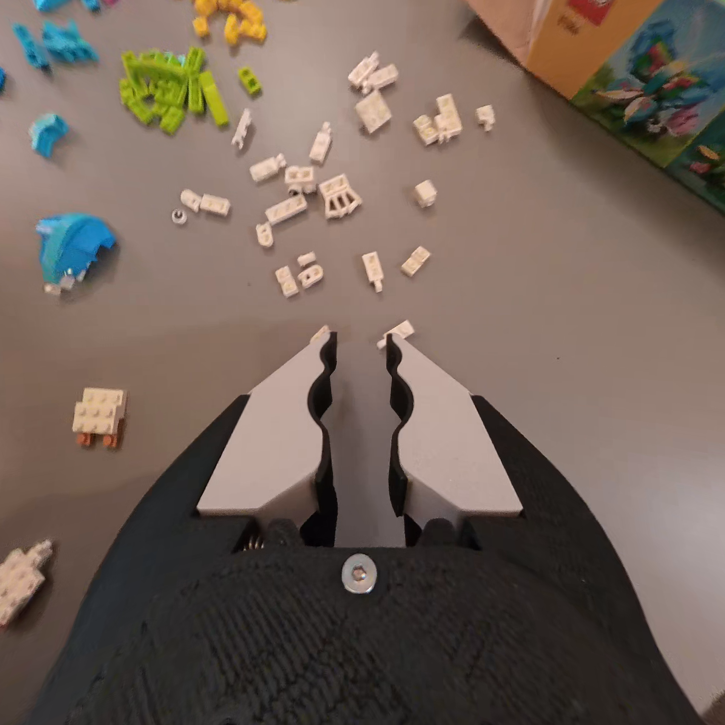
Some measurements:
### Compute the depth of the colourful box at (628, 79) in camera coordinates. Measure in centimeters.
15

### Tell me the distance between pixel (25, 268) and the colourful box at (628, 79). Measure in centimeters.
36

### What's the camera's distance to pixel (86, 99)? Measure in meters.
0.20

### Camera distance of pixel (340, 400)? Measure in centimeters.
17

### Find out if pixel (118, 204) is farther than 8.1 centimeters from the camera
yep

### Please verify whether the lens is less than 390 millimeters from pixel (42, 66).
yep

